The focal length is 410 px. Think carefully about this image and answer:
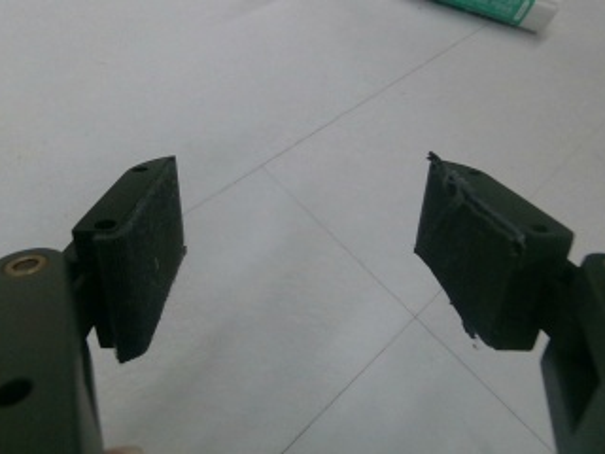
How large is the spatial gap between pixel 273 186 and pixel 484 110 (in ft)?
0.423

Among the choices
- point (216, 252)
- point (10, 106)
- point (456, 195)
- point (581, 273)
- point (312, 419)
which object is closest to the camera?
point (581, 273)

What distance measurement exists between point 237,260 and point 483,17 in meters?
0.237

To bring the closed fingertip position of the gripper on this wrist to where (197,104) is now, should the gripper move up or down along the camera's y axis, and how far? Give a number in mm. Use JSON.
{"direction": "up", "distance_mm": 57}

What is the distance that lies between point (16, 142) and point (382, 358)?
0.183 metres

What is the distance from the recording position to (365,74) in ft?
0.764

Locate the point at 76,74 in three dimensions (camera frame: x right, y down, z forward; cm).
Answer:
(-11.6, -7.8, 20.2)

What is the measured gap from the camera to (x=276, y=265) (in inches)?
6.53

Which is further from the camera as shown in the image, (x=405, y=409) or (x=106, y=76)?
(x=106, y=76)

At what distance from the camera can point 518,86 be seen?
244mm

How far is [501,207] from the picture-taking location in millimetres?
89

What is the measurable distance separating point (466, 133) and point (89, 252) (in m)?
0.198

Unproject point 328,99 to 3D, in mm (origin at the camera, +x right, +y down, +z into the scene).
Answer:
(13, -68, 219)

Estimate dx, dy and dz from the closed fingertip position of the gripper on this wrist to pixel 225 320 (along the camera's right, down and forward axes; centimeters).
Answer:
(-2.6, 3.9, 4.4)

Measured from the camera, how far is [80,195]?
0.168 meters

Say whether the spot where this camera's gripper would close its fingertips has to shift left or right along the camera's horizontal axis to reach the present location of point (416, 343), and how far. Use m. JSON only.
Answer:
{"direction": "right", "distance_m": 0.046}

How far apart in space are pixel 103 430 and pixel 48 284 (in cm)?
8.2

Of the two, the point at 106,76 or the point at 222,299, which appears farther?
the point at 106,76

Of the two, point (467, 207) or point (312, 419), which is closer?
point (467, 207)

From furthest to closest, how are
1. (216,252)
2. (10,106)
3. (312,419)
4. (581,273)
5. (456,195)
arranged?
(10,106) → (216,252) → (312,419) → (456,195) → (581,273)

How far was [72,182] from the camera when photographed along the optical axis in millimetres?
171

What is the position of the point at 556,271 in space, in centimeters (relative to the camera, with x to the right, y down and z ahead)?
(4.8, 0.8, 8.0)

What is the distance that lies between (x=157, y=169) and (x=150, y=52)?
15.1 centimetres

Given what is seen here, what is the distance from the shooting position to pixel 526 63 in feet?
0.839

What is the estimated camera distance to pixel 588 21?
290mm

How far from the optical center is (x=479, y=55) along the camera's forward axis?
0.255 m

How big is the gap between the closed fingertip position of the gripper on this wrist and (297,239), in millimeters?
66
